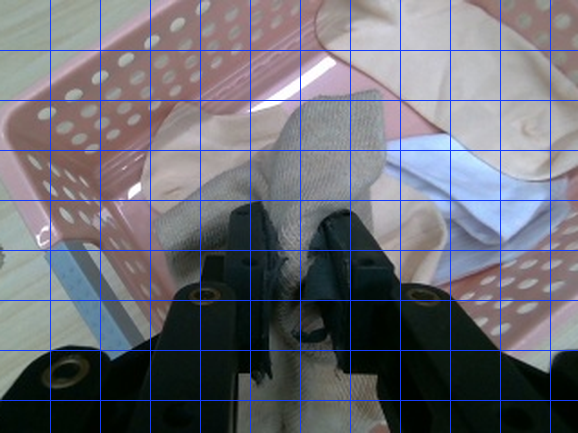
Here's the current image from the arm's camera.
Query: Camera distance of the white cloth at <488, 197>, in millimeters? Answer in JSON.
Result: {"answer_mm": 221}
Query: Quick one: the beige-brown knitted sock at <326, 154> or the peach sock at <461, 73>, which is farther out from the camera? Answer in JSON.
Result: {"answer": "peach sock"}
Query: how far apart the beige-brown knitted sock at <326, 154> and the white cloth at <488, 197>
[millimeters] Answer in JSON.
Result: {"answer_mm": 151}
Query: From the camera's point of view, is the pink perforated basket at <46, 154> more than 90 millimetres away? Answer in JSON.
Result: {"answer": true}
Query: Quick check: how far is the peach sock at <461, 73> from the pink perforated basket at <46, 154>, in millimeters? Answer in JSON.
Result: {"answer_mm": 249}
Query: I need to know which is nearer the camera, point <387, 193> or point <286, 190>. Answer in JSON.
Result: {"answer": "point <286, 190>"}
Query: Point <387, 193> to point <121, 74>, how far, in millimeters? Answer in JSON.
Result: {"answer_mm": 151}
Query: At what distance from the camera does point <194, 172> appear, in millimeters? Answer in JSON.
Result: {"answer_mm": 239}
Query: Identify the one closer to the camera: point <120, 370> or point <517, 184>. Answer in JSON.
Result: {"answer": "point <120, 370>"}
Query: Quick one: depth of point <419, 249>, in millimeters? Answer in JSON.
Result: {"answer_mm": 217}
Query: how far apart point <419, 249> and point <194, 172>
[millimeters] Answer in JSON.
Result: {"answer_mm": 139}
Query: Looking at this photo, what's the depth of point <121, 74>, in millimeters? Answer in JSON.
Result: {"answer_mm": 188}
